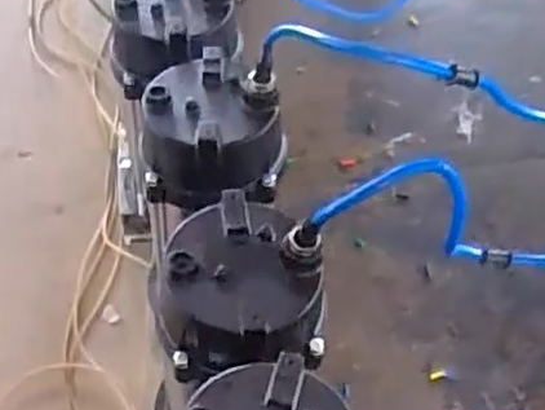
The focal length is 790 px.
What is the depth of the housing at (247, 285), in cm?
55.5
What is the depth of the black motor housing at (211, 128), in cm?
65.6
